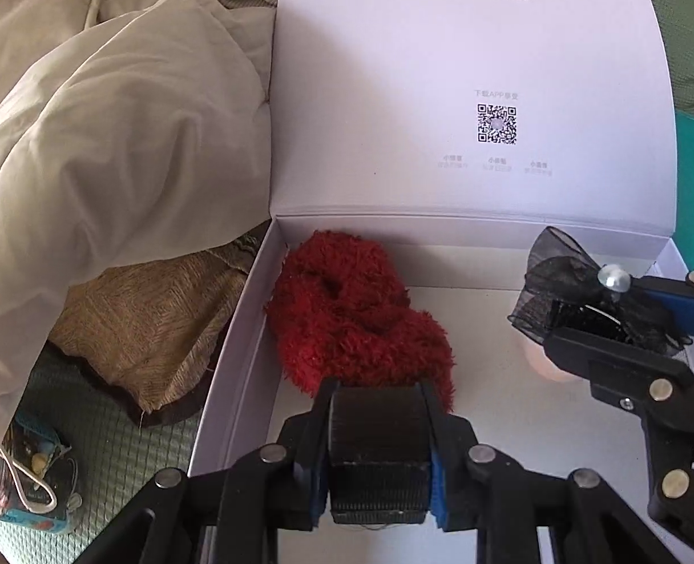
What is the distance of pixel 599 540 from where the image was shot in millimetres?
41

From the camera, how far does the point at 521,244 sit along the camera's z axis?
0.534ft

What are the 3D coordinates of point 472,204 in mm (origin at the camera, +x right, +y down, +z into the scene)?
(59, -37, 156)

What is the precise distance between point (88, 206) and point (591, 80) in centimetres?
22.1

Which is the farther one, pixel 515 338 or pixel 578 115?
pixel 515 338

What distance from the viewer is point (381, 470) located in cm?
7.9

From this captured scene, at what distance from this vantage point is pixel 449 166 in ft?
0.505

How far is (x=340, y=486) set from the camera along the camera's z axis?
0.080 meters

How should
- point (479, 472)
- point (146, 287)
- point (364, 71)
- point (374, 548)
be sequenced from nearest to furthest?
point (479, 472)
point (374, 548)
point (364, 71)
point (146, 287)

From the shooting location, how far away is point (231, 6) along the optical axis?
0.453 feet

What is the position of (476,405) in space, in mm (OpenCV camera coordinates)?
(63, 61, 157)

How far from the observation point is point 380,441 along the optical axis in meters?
0.085

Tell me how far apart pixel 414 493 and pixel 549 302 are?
7.3cm

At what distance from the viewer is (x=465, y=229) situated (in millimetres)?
163

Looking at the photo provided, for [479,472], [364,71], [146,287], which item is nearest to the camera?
[479,472]

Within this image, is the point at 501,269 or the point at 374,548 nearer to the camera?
the point at 374,548

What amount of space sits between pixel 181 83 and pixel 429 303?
165 mm

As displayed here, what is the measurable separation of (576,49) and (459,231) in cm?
12.1

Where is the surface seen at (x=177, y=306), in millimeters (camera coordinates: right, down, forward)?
(-96, 13, 182)

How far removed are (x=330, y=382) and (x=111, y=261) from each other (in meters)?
0.096

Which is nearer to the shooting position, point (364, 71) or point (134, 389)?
point (364, 71)

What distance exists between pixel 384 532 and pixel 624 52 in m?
0.273

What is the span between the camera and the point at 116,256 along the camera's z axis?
11.6 cm
